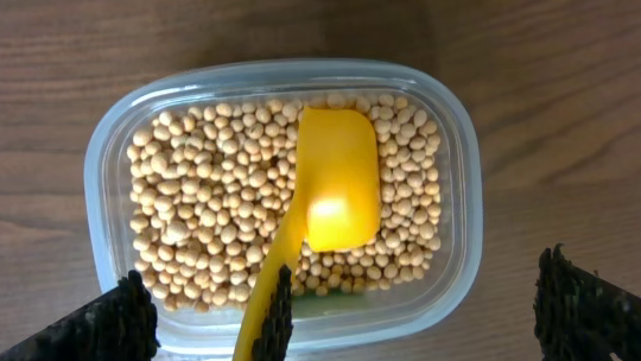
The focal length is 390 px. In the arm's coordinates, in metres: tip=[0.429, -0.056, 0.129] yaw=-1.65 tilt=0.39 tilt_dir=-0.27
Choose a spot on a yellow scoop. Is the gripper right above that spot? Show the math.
Yellow scoop: at (332, 213)
Where the gripper would land: (322, 243)
Offset right in the picture ≈ 0.004 m
Offset up in the picture ≈ 0.012 m
Picture right, in the arm's axes = (cos(yaw), sin(yaw)) = (cos(-1.65), sin(-1.65)) = (-0.079, -0.997)
Picture up, in the arm's axes = (-sin(yaw), cos(yaw)) = (0.997, -0.079)
Move = offset right * picture right + offset up * picture up = 0.004 * (-0.079, -0.997) + 0.012 * (0.997, -0.079) = (0.012, -0.005) m
Goal = tip + move = (0.429, -0.056) + (0.012, -0.005) = (0.441, -0.061) m
Distance to move = sqrt(0.012^2 + (-0.005)^2) = 0.013 m
Lined up (within 0.02 m)? 0.013 < 0.02, so yes
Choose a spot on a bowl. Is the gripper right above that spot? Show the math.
Bowl: at (341, 321)
Where the gripper would land: (322, 243)
Offset right in the picture ≈ 0.009 m
Offset up in the picture ≈ -0.037 m
Picture right, in the arm's axes = (cos(yaw), sin(yaw)) = (cos(-1.65), sin(-1.65)) = (-0.079, -0.997)
Picture up, in the arm's axes = (-sin(yaw), cos(yaw)) = (0.997, -0.079)
Move = offset right * picture right + offset up * picture up = 0.009 * (-0.079, -0.997) + (-0.037) * (0.997, -0.079) = (-0.038, -0.006) m
Goal = tip + move = (0.429, -0.056) + (-0.038, -0.006) = (0.391, -0.062) m
Distance to move = sqrt((-0.038)^2 + (-0.006)^2) = 0.038 m
Lined up (within 0.02 m)? 0.038 >= 0.02, so no
